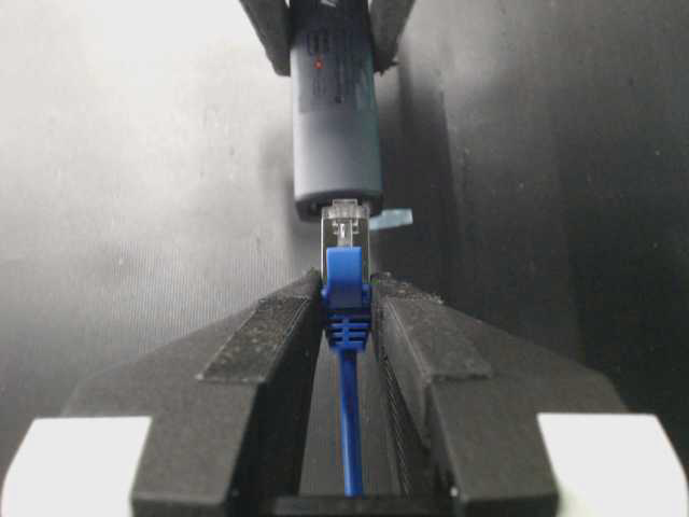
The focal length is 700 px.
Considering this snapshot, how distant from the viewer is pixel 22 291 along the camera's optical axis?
0.238 m

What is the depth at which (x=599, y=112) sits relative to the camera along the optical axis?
235mm

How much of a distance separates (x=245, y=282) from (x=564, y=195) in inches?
4.24

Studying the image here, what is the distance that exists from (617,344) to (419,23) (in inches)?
5.22

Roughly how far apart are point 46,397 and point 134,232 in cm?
6.1

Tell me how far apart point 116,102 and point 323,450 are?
148 mm

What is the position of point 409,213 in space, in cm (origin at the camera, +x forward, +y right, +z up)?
(23.1, 2.3, 1.8)

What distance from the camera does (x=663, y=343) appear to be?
208 millimetres

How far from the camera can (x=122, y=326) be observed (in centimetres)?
23.0

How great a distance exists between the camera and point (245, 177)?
24.3 centimetres

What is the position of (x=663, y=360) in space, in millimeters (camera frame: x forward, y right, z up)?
(207, 96, -27)

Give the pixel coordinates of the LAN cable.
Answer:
(345,303)

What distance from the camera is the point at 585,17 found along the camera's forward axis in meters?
0.248

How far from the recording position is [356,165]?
0.522 ft

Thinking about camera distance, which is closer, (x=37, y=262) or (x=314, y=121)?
(x=314, y=121)

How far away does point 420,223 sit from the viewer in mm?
230

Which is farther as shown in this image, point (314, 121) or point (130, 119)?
point (130, 119)
